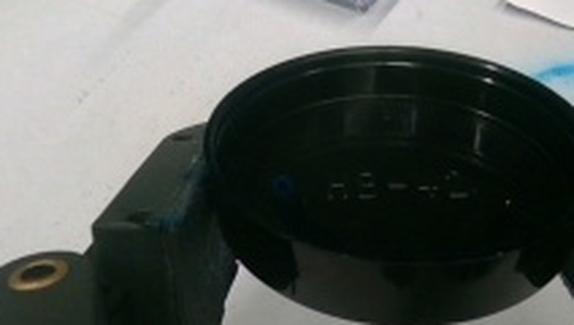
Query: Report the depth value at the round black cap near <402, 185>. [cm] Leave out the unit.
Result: 9.9
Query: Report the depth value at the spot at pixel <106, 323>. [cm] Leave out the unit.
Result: 7.3
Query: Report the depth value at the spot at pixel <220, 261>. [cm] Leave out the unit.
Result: 9.6
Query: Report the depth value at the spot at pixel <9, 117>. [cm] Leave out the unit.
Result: 22.6
